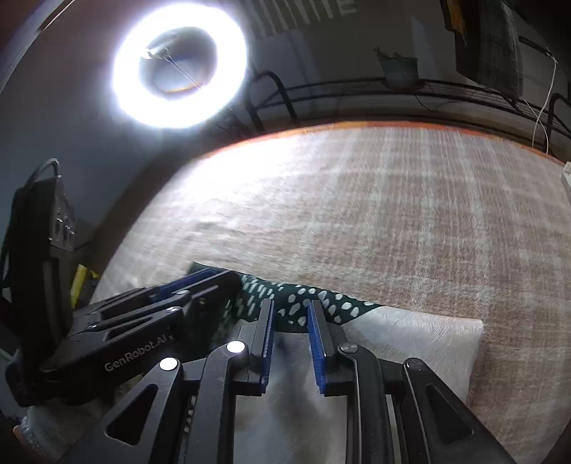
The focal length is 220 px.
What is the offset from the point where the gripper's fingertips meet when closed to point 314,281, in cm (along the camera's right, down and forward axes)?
(1.9, -1.2, 2.9)

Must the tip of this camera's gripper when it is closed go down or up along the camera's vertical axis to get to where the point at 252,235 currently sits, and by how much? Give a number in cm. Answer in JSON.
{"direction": "up", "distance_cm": 4.9}

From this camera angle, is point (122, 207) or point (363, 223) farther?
point (122, 207)

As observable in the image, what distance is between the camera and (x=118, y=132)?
1550mm

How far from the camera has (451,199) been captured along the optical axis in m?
0.149

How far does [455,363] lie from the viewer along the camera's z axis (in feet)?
0.282

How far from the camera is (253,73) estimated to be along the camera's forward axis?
73.9cm

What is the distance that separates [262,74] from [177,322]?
1.062 m

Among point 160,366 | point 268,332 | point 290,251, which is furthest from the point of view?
point 290,251

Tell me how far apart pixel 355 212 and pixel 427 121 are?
0.950 metres

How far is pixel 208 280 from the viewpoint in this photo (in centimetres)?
14.7

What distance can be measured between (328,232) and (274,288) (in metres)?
0.069

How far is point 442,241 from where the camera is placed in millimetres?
134

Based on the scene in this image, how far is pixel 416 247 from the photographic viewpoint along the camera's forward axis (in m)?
0.141

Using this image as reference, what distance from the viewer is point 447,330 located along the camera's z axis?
0.327ft

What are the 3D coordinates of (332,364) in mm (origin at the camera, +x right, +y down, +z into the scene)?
(17, 44, 73)

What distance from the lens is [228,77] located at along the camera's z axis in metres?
0.314

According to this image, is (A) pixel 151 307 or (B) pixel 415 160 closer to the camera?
(A) pixel 151 307

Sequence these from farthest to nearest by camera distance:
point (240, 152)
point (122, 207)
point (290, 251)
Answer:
point (122, 207), point (240, 152), point (290, 251)

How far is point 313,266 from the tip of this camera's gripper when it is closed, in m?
0.047

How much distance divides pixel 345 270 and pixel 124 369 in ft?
0.497

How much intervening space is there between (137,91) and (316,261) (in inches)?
17.34

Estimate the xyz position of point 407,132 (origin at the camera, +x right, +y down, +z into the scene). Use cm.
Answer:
(15.7, -15.1, 22.6)

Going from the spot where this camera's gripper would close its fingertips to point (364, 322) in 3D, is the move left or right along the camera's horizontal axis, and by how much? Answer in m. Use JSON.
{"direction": "right", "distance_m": 0.044}

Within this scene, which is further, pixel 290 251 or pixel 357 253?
pixel 290 251

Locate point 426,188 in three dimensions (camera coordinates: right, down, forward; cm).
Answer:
(12.8, -5.5, 16.6)

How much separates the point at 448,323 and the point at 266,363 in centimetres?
11.0
